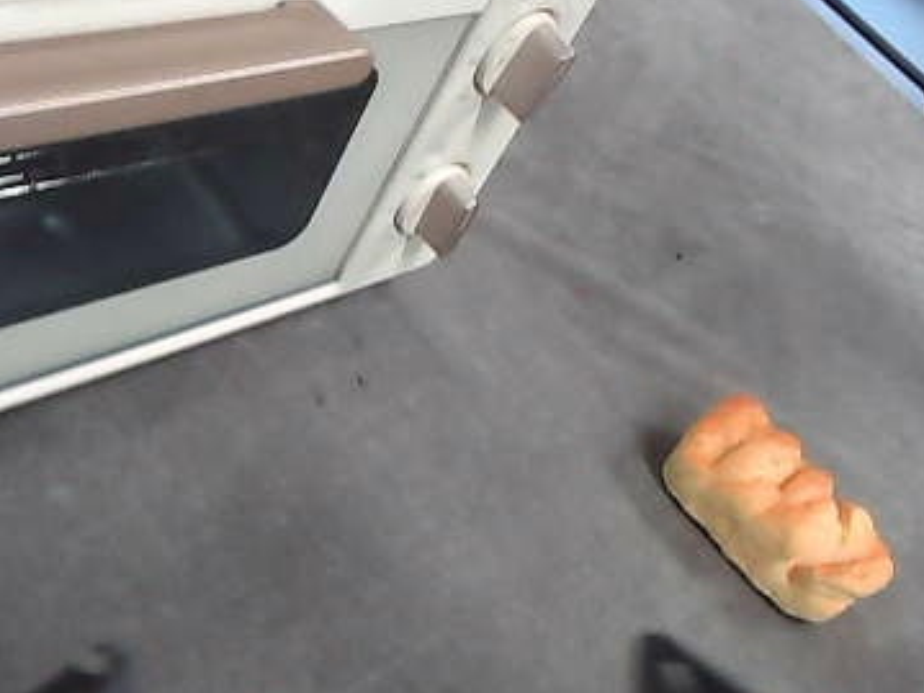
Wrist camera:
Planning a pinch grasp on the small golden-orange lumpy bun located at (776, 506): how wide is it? Approximately 5.9 centimetres.
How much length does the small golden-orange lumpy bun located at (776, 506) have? Maybe 10.5 centimetres.
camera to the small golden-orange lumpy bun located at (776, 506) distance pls Close to 51.4 centimetres.
